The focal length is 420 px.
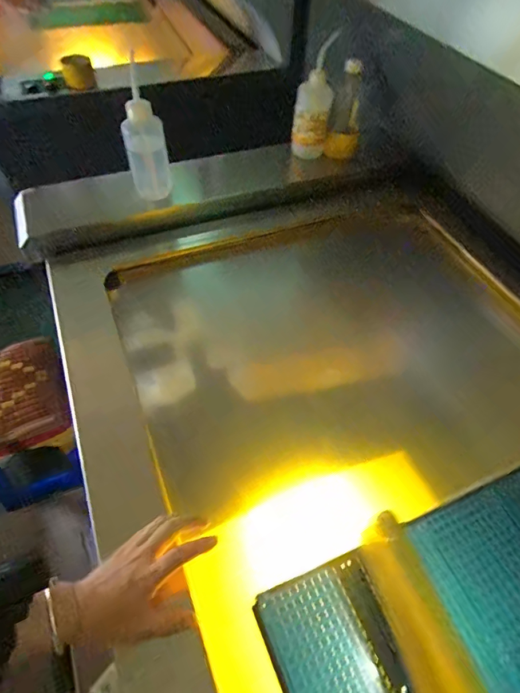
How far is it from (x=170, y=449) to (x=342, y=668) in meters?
0.67

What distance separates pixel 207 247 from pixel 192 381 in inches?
12.76

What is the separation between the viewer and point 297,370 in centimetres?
105.7

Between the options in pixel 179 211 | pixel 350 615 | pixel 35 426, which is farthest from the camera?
pixel 35 426

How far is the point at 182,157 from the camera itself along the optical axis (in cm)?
91.4

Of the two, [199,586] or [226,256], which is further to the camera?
[226,256]

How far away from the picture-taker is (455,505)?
57.0 cm

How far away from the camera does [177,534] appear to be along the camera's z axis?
0.47 meters

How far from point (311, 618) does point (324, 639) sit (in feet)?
0.08

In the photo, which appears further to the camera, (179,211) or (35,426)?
(35,426)

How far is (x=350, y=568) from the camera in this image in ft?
1.71

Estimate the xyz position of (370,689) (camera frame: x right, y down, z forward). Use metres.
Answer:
(0.118, 0.366, 0.452)

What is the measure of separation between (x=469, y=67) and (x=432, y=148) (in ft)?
0.62

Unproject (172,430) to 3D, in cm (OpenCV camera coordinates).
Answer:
(-21.5, 20.6, 104.4)

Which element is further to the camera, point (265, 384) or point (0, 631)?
point (265, 384)

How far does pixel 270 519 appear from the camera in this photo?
83.9 cm

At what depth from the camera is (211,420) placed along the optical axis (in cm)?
105.0

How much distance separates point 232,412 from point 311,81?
75.1 cm

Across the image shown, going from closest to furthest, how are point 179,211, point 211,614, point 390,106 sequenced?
point 211,614 < point 179,211 < point 390,106

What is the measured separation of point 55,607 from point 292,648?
257mm

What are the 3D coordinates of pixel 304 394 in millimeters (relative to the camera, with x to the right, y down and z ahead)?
(112, 120, 1053)

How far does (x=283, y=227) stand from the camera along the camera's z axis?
964 mm

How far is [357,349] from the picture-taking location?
40.77 inches
